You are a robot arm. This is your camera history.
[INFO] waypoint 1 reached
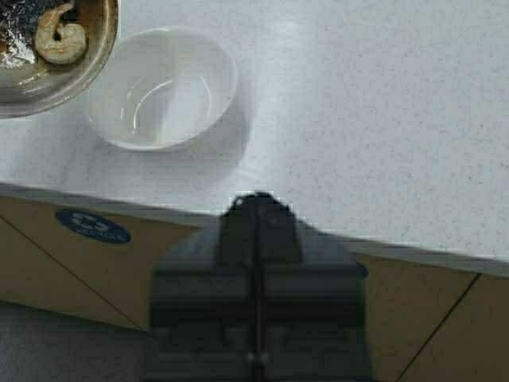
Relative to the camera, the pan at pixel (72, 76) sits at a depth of 37.1 cm.
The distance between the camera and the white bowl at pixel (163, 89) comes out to 49.2 cm.
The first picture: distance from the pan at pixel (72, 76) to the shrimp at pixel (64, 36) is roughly 3.0 cm
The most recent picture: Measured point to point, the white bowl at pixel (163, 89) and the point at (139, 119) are 3.8 cm apart.
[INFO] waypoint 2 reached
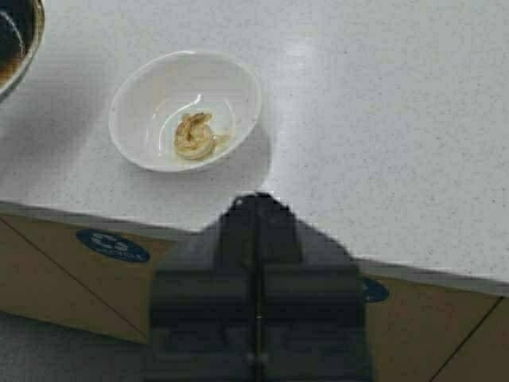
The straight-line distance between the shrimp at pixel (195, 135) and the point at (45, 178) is 15.4 cm.
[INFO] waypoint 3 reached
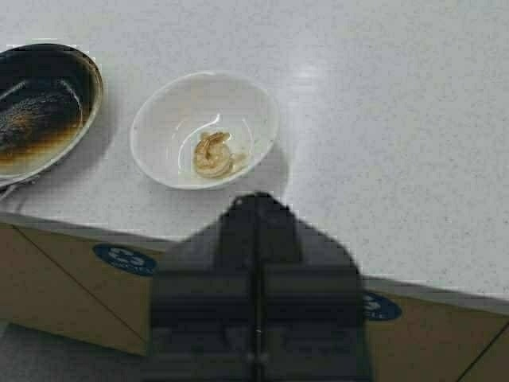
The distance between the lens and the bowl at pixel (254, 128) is 49.8 cm.
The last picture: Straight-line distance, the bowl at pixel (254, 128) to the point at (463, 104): 21.0 cm.
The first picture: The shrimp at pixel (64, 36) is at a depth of 37.2 cm.
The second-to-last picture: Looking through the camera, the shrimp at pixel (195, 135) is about 46.7 cm away.
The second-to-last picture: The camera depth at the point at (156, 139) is 49.1 cm.
